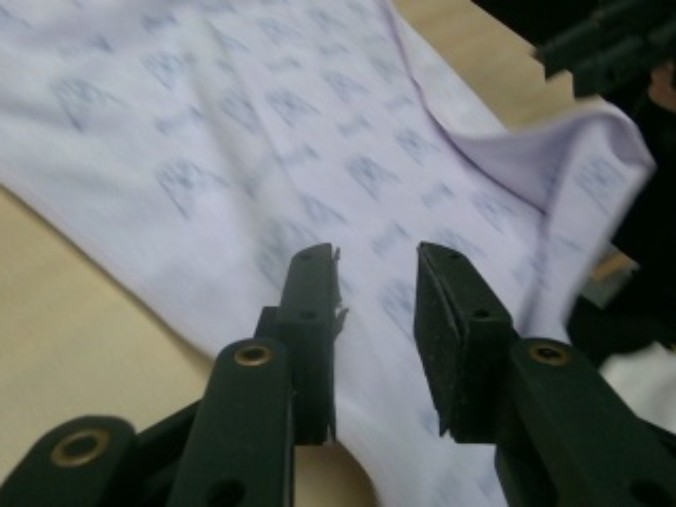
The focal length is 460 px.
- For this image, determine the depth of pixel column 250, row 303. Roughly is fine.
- about 17 centimetres
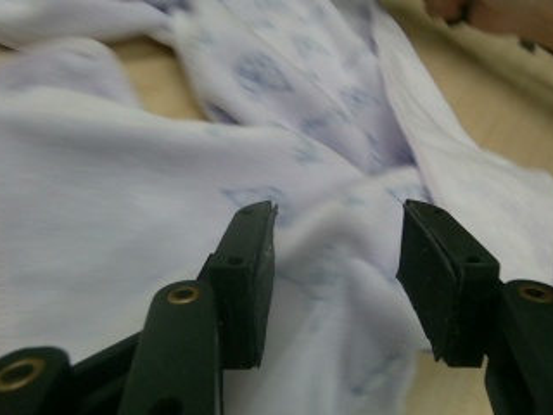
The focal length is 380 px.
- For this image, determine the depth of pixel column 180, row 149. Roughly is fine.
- about 17 centimetres
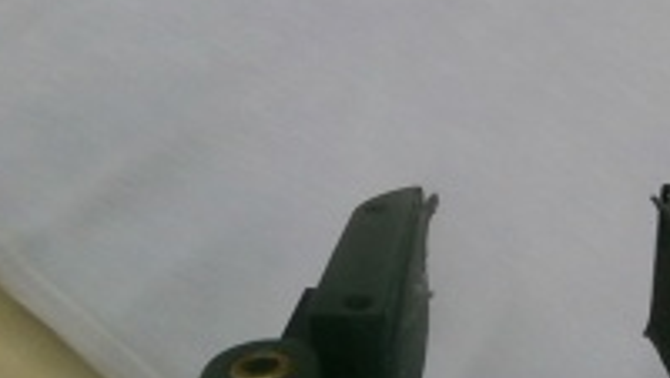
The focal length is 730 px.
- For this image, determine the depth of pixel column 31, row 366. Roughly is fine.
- about 17 centimetres
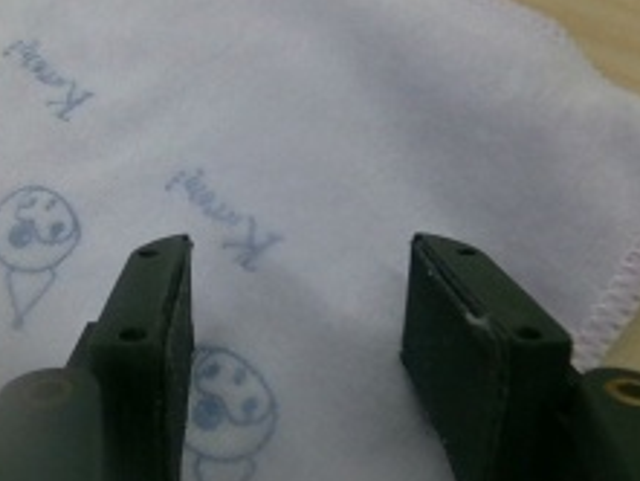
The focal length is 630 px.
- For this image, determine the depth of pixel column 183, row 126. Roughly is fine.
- about 12 centimetres
